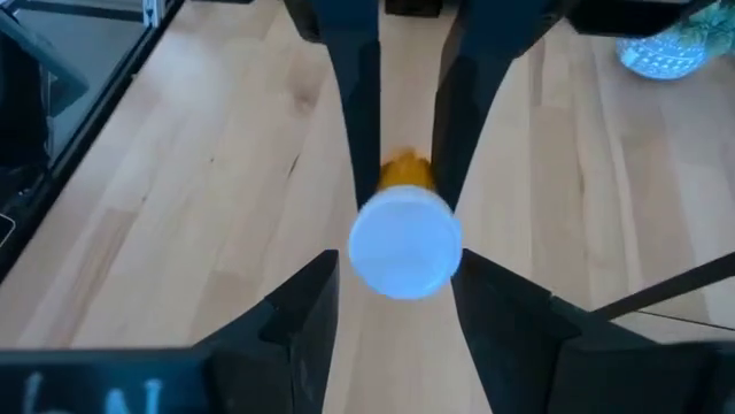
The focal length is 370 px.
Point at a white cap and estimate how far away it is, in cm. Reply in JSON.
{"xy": [404, 247], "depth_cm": 8.4}
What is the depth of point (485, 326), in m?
0.089
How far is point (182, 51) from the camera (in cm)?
47.9
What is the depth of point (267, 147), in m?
0.399
